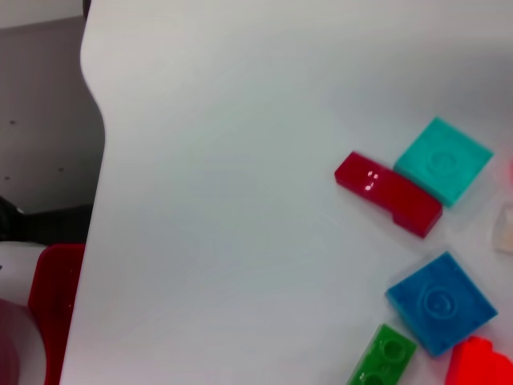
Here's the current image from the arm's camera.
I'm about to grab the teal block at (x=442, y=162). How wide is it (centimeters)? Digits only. 3.1
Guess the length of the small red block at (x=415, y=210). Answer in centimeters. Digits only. 4.9
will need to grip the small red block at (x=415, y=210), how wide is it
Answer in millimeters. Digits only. 17
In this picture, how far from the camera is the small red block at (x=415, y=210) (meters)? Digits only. 0.215
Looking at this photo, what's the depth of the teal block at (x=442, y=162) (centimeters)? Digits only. 22.3
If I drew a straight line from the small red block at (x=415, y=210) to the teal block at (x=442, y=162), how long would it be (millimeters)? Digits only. 28
